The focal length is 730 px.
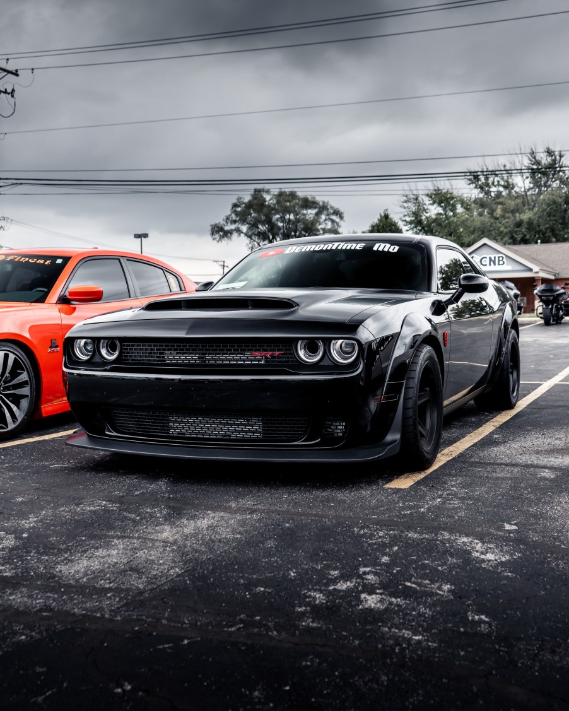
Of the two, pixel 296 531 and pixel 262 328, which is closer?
pixel 296 531

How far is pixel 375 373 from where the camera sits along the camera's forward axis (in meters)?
3.72

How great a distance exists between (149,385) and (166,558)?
1.28 meters

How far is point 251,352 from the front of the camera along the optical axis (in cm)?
375

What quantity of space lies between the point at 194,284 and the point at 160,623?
238 inches

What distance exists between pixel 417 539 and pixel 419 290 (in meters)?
2.19

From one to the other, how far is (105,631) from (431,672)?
3.17ft

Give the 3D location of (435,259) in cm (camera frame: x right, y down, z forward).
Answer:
(107, -68, 521)

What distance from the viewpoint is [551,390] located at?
793 centimetres

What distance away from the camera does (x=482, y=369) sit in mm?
5805

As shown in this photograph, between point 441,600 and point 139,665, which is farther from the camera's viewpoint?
point 441,600

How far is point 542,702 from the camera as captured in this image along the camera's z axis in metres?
1.81

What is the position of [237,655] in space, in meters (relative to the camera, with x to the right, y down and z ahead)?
(-0.13, 0.84, 2.05)

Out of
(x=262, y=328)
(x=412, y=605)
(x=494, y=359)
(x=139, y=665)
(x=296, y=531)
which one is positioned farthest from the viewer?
(x=494, y=359)

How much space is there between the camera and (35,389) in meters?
5.64

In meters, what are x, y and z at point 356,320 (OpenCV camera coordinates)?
(0.37, -0.18, 3.72)

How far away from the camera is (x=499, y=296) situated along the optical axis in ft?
21.4

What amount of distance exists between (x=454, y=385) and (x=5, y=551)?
10.3ft

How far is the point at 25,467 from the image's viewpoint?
4.49 metres

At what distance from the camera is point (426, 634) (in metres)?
2.19

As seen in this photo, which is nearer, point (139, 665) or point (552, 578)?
point (139, 665)

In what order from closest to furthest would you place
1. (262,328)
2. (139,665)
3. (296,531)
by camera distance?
(139,665)
(296,531)
(262,328)

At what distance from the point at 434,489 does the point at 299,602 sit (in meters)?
1.62
